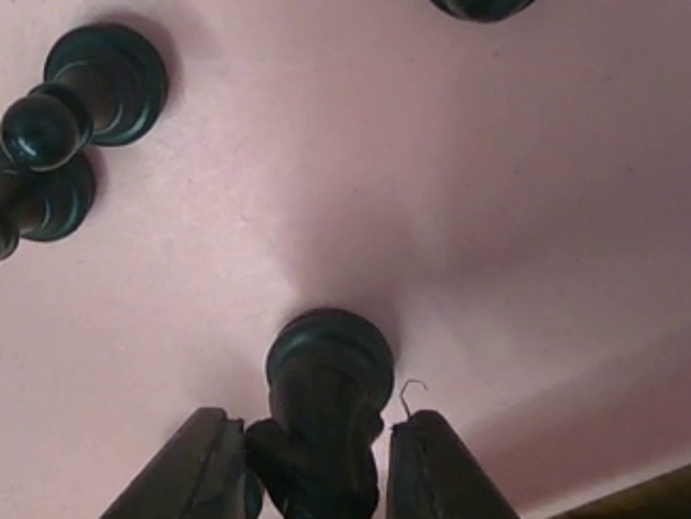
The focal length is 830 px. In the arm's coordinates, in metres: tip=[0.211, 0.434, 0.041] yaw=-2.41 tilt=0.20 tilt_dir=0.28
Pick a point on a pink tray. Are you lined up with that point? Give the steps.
Pink tray: pixel (656, 217)
Going straight down, the gripper lands at: (323, 454)
Gap right in the picture ≈ 0.038 m
Gap up in the picture ≈ 0.024 m
Picture right, in the arm's axes = (cos(yaw), sin(yaw)) = (cos(-2.41), sin(-2.41)) = (-0.744, -0.668)
Picture up, in the arm's axes = (-sin(yaw), cos(yaw)) = (0.668, -0.744)
Move = gap right × picture right + gap up × picture up = 0.038 × (-0.744, -0.668) + 0.024 × (0.668, -0.744) = (-0.012, -0.043) m
Goal = tip + move = (0.211, 0.434) + (-0.012, -0.043) = (0.199, 0.391) m
Length of the move = √((-0.012)² + (-0.043)²) = 0.045 m
Lined up (within 0.02 m)? 0.045 ≥ 0.02, so no
